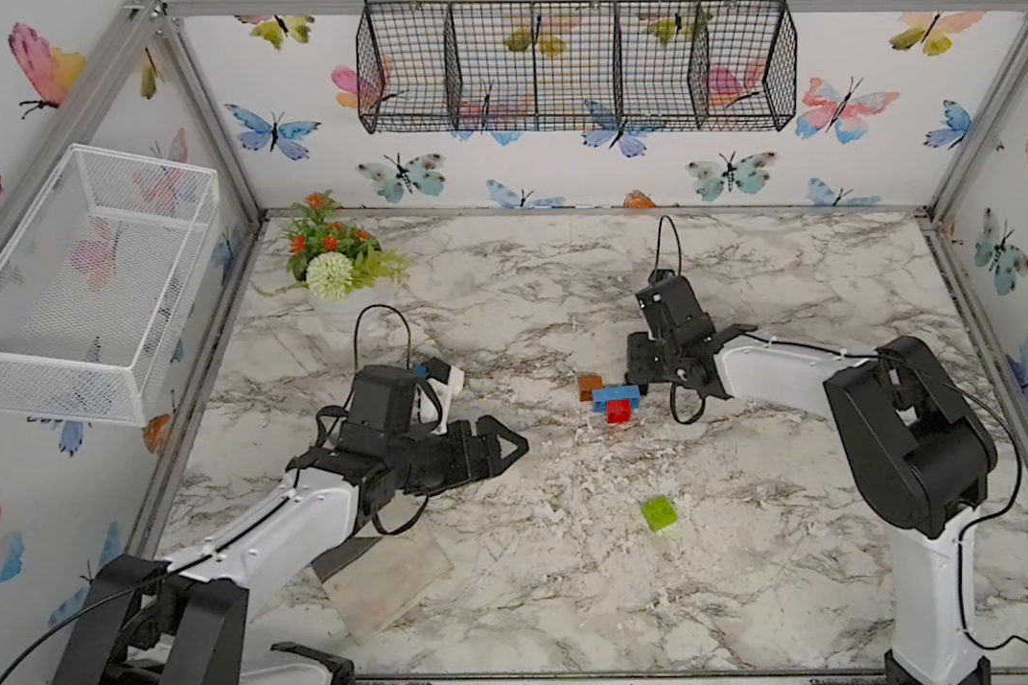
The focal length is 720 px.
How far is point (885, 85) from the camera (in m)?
1.080
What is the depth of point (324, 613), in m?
0.833
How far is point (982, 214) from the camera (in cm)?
116.6
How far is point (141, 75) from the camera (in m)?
0.975
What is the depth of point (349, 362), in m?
1.048
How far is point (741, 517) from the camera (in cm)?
90.4
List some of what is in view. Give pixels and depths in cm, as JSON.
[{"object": "green lego brick", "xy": [660, 513], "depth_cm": 89.1}, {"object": "black wire basket", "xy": [474, 50], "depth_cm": 99.9}, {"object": "flower plant white pot", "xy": [343, 269], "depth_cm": 94.0}, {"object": "white mesh basket", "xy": [96, 274], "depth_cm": 88.8}]
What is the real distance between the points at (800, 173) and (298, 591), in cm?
96.3
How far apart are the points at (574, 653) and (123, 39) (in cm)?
90.4
